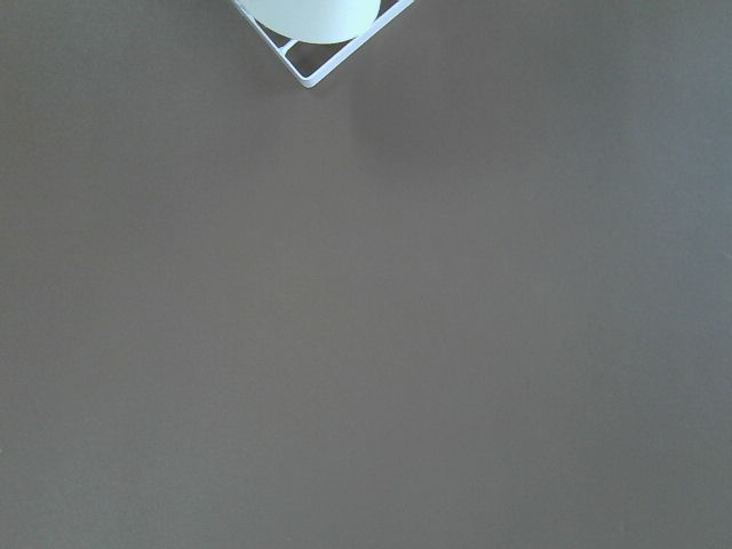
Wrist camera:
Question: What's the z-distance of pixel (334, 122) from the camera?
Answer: 34.5 centimetres

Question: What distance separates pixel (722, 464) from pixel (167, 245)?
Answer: 38.7 centimetres

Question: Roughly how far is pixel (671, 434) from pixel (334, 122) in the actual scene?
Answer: 29.7 centimetres

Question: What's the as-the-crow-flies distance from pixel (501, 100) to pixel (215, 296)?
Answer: 22.5 centimetres

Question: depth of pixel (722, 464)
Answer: 34.2 centimetres

